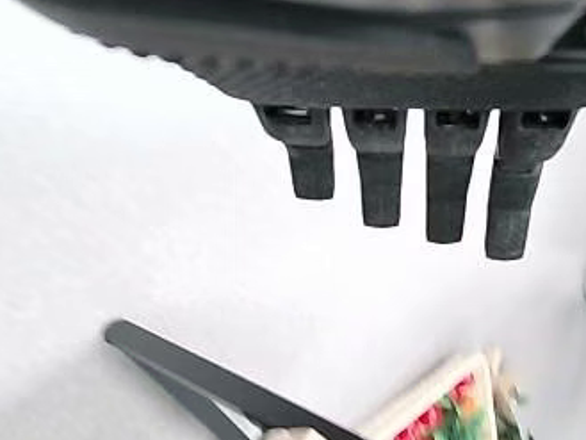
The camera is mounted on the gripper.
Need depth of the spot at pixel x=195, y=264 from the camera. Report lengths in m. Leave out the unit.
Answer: 0.73
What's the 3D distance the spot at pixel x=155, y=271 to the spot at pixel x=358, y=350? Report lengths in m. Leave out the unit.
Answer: 0.43
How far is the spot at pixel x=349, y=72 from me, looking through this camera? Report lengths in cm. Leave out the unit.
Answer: 8
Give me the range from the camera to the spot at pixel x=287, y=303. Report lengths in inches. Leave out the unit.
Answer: 33
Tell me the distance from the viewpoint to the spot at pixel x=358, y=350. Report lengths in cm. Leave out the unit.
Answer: 97
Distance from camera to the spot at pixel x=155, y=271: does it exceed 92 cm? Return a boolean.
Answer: false
